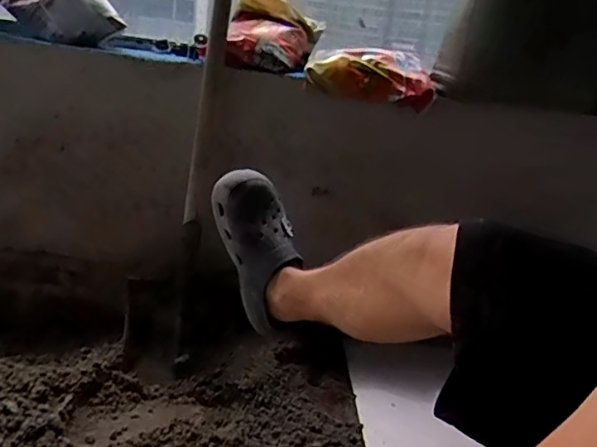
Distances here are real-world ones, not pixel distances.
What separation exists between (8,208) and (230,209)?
65.9 centimetres

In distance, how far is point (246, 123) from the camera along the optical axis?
3.527ft

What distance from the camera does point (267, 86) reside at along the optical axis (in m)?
1.036

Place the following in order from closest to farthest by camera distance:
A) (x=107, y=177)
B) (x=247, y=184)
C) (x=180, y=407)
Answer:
(x=247, y=184)
(x=180, y=407)
(x=107, y=177)

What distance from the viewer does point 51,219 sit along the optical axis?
46.33 inches

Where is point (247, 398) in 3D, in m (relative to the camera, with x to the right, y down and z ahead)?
(-0.091, 0.316, 0.987)

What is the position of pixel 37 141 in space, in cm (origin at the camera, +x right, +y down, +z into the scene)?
(-52.1, -16.5, 107.4)

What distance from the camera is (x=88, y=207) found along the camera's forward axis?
45.76 inches

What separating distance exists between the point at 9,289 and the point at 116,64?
571 mm

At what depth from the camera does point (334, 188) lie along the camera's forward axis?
113.0 cm

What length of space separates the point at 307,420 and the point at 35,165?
0.740 metres

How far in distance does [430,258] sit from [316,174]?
684mm

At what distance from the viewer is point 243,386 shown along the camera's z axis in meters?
1.003

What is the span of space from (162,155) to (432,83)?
55.6 cm

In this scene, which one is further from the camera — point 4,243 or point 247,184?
point 4,243

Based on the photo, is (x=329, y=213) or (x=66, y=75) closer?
(x=66, y=75)

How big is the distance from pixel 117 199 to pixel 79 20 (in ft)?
1.192

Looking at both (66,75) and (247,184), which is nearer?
(247,184)

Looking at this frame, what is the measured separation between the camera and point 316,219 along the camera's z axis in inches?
45.73

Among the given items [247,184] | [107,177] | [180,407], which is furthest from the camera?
[107,177]

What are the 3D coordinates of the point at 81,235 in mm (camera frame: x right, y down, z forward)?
(-482, 26, 1201)

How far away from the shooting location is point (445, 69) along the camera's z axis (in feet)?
3.481

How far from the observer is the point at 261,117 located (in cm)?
106.9
